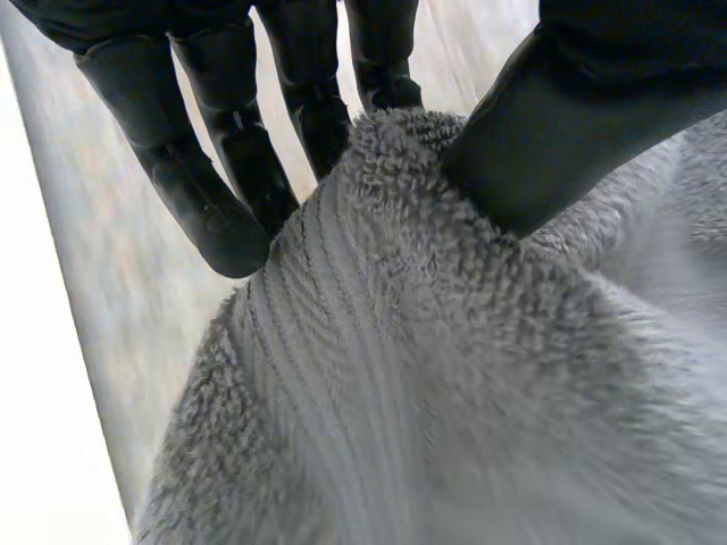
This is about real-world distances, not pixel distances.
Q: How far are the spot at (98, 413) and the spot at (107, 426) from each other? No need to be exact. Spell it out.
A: Two centimetres
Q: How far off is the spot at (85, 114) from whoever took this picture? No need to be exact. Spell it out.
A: Fifty-nine centimetres
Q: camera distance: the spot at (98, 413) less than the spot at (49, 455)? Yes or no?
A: No
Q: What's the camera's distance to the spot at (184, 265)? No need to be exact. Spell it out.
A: Fifty-seven centimetres
